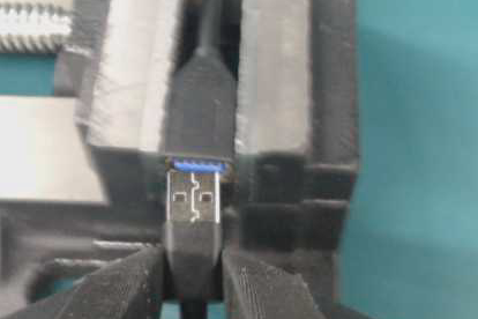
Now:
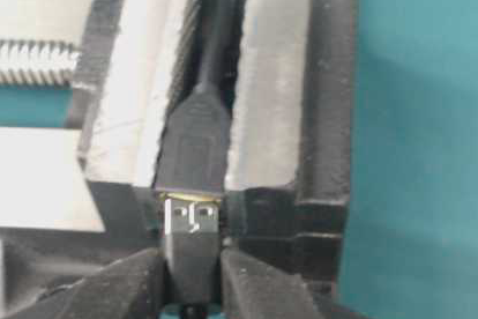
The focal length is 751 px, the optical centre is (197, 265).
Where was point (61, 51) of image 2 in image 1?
[51, 15]
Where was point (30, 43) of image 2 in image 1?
[17, 6]
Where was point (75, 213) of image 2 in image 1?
[72, 183]
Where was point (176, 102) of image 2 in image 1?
[176, 65]
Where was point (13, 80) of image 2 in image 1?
[0, 45]
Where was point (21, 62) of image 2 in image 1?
[9, 27]
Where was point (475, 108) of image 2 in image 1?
[463, 76]
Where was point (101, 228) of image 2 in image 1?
[99, 198]
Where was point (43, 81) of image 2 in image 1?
[32, 46]
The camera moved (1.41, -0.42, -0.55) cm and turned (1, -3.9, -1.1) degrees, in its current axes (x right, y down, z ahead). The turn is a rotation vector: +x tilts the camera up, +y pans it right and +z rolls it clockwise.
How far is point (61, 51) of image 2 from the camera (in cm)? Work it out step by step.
In image 1: (51, 15)
Lens distortion: small
Without the rotation = (51, 15) rotated by (-1, 3.9, 1.1) degrees = (109, 30)
Disparity in x = 109 - 61 = 48 px
Pixels from centre = 109 - 197 = -88 px
Depth = (focal length * move right - pixels from centre * move ahead) / disparity = (751 * 1.41 - (-88) * (-0.55)) / 48 = (1058.91 - 48.4) / 48 = 1010.51 / 48 = 21.1 cm
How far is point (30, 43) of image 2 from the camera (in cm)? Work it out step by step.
In image 1: (17, 6)
Lens distortion: small
Without the rotation = (17, 6) rotated by (-1, 3.9, 1.1) degrees = (76, 21)
Disparity in x = 76 - 30 = 46 px
Pixels from centre = 76 - 197 = -121 px
Depth = (focal length * move right - pixels from centre * move ahead) / disparity = (751 * 1.41 - (-121) * (-0.55)) / 46 = (1058.91 - 66.55) / 46 = 992.36 / 46 = 21.6 cm
